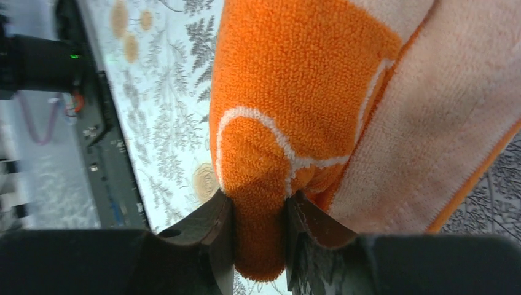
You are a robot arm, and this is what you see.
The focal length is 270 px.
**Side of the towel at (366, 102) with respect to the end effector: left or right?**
right

